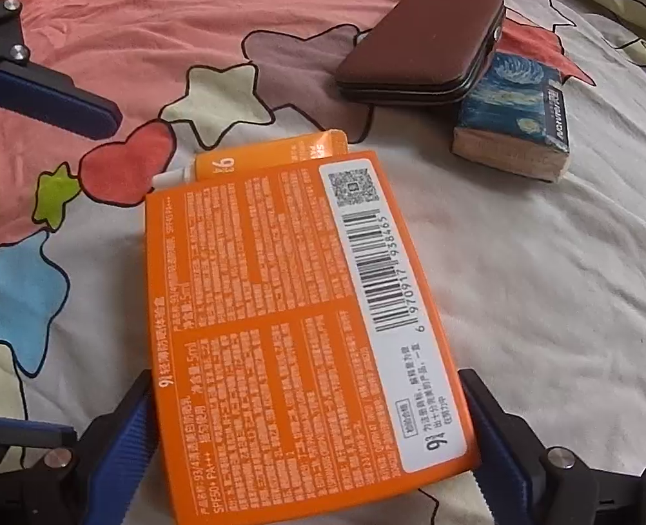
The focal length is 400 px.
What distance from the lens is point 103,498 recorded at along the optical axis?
61 mm

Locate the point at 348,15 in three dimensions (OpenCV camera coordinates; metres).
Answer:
(0.016, -0.140, 0.193)

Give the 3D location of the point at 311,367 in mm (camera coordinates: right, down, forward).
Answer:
(-3, 25, 92)

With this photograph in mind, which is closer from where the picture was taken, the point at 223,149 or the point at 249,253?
the point at 249,253

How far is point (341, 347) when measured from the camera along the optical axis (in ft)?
0.31

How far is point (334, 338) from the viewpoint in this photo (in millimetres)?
95

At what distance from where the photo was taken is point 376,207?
0.11m

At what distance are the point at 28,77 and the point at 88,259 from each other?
0.07 m

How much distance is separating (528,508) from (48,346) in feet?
0.52

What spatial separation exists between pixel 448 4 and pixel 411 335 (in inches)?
6.66

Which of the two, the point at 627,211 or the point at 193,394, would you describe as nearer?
the point at 193,394

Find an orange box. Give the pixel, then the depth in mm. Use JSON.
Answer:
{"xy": [293, 346], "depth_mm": 94}

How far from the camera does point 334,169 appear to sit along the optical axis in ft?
0.39

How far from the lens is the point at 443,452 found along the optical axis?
8.2 cm

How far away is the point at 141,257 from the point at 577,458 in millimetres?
146

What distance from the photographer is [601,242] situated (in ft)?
0.42

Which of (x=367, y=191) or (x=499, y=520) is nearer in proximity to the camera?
(x=499, y=520)

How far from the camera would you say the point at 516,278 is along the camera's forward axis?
0.13m
